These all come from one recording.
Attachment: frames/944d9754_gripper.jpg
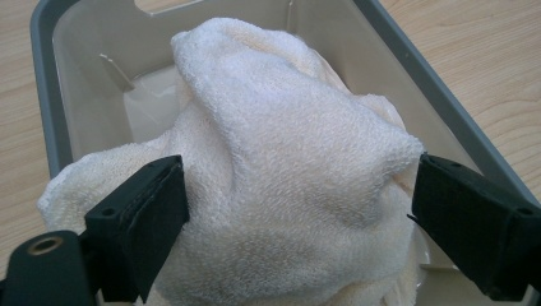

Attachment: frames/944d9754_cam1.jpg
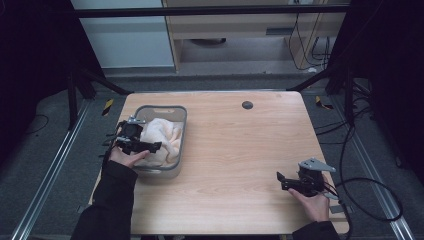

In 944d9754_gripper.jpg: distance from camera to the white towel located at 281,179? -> Roughly 9.3 centimetres
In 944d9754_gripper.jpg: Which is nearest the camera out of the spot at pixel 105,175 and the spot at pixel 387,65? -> The spot at pixel 105,175
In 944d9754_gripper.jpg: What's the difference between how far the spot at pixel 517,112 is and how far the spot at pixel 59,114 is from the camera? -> Roughly 9.8 centimetres
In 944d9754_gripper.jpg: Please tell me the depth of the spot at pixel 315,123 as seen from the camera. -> Roughly 9.8 centimetres
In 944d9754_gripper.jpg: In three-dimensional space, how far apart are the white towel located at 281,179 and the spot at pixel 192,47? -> Roughly 6.4 centimetres
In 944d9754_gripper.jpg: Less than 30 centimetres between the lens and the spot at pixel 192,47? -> Yes
